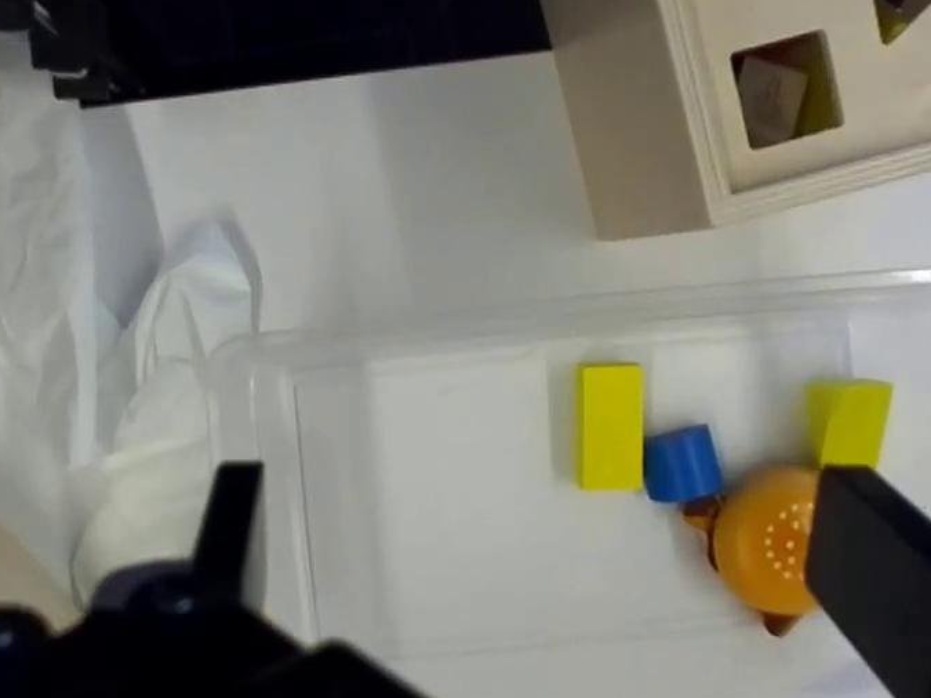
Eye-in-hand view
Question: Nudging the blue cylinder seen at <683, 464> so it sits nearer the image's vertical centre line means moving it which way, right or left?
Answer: left

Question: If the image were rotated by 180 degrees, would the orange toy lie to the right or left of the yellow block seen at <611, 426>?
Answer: left

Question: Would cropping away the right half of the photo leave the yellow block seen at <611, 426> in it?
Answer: no

